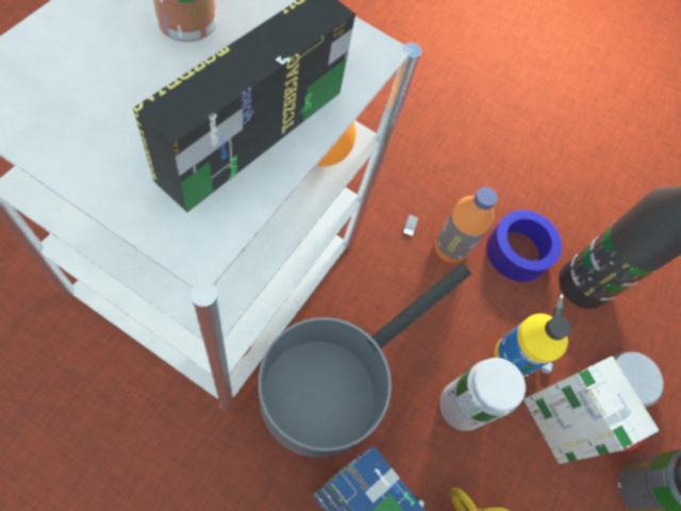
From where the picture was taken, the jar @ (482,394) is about 701 millimeters away.
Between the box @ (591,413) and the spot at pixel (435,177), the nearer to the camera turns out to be the box @ (591,413).
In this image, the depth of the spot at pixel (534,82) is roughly 1140 millimeters.
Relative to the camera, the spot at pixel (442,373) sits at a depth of 859 millimeters.
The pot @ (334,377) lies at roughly 830 millimeters from the camera.
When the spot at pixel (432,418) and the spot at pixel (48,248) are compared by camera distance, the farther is the spot at pixel (432,418).
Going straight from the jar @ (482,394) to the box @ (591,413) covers 142 millimeters.
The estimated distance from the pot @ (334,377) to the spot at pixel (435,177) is 400 millimeters.
